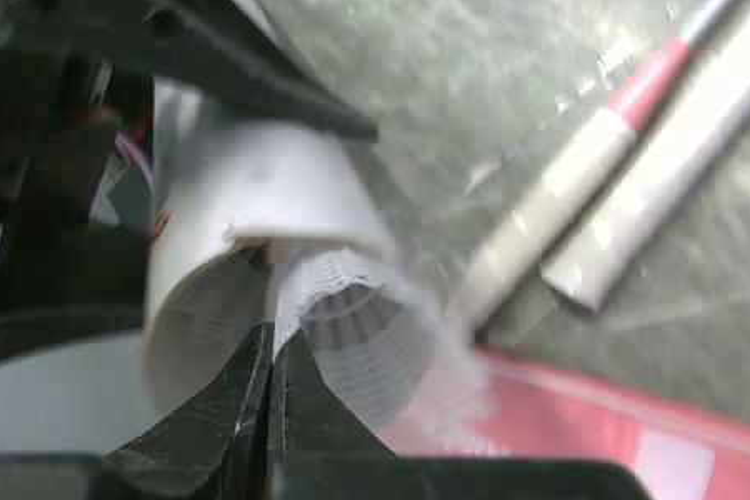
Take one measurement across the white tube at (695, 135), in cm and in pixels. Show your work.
True size: about 2.7 cm
Endpoints: (670, 114), (718, 153)
Size in the image = sqrt((718 - 670)^2 + (153 - 114)^2) = 62 px
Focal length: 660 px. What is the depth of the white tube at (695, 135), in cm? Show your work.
Depth = focal length * true size / size in the image = 660 * 2.7 / 62 = 28.7 cm
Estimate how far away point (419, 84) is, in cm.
39.7
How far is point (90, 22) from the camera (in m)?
0.137
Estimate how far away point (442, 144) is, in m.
0.384
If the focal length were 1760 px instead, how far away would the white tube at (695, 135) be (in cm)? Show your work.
Depth = focal length * true size / size in the image = 1760 * 2.7 / 62 = 76.6 cm
